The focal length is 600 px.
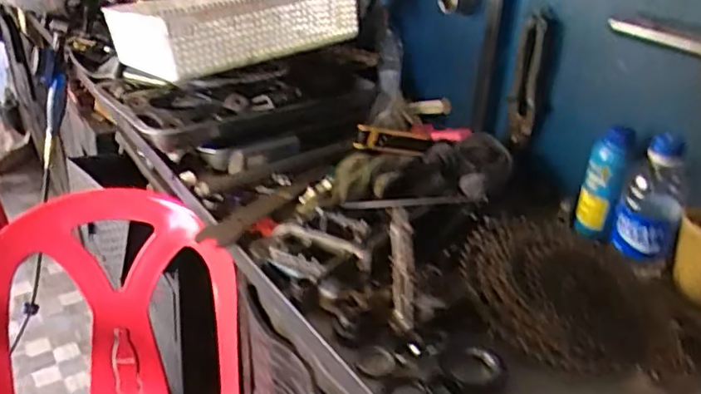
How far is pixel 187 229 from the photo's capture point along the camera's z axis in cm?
95.2

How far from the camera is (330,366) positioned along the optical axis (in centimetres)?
54.8

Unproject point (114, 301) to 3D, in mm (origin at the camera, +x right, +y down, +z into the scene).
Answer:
(-394, 174, 992)

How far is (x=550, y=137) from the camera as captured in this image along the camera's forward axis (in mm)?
769

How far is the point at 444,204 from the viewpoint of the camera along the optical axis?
70.3 cm

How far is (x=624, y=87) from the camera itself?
0.668 m

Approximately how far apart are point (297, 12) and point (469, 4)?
0.243 metres

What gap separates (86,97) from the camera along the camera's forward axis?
1294mm

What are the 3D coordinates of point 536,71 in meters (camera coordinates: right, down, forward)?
(0.250, -0.168, 0.799)

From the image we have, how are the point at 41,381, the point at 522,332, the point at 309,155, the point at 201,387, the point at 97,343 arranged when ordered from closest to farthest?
the point at 522,332, the point at 309,155, the point at 97,343, the point at 201,387, the point at 41,381

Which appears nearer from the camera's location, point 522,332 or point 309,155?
point 522,332

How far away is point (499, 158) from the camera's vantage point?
30.18 inches

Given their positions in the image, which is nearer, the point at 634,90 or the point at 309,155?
the point at 634,90

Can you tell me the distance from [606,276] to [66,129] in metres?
1.277

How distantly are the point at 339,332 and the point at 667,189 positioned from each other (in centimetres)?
37.7

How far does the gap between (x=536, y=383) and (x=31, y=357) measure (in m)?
1.527

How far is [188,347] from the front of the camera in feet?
3.922

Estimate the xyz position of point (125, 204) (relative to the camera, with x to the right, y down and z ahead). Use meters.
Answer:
(-0.357, 0.013, 0.945)

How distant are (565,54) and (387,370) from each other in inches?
18.34

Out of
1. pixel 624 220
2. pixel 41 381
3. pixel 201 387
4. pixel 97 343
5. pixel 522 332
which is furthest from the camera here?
pixel 41 381

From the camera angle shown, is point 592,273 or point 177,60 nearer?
point 592,273

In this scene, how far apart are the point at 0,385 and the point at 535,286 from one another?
844 millimetres

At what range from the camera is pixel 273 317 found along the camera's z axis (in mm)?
645
